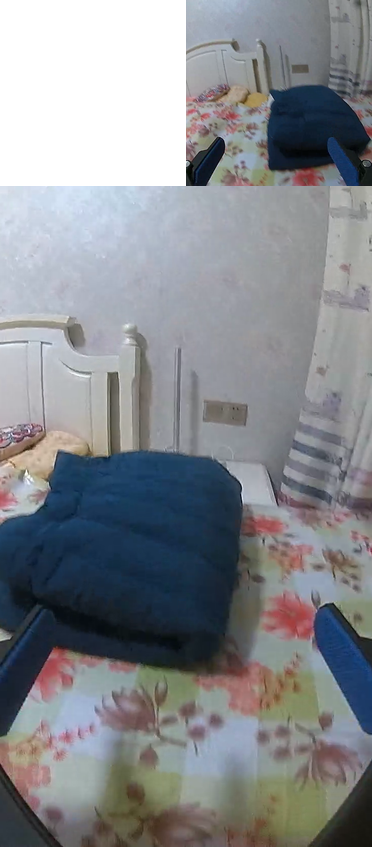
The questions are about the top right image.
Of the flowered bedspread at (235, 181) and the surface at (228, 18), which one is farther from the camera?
The surface at (228, 18).
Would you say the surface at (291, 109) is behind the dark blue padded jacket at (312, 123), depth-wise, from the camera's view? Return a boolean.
True
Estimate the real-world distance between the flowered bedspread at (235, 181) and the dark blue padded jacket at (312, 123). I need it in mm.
Roughly 243 millimetres.
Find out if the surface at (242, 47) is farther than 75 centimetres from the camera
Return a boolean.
True
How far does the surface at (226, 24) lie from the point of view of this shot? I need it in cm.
Roughly 114.1 centimetres.
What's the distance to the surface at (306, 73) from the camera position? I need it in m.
Roughly 1.313 metres.
